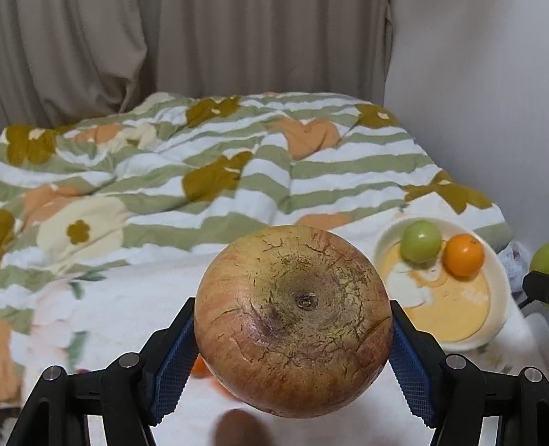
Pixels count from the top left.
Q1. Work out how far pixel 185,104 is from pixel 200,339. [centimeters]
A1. 117.1 centimeters

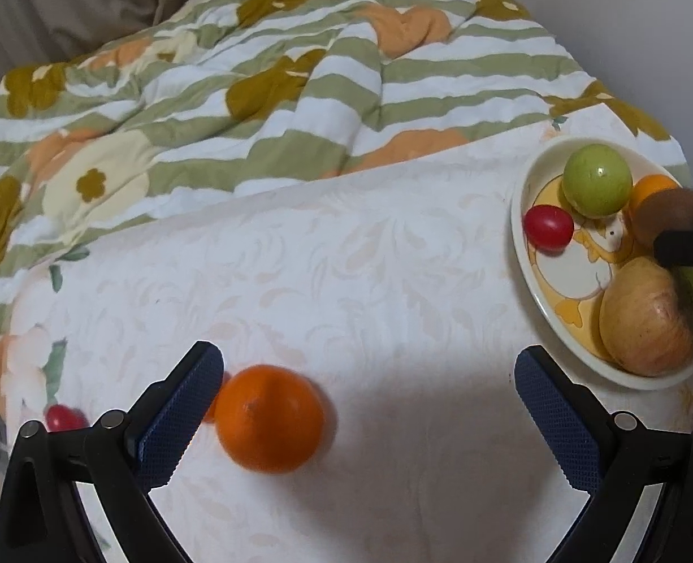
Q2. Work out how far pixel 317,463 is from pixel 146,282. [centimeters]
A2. 17.4 centimeters

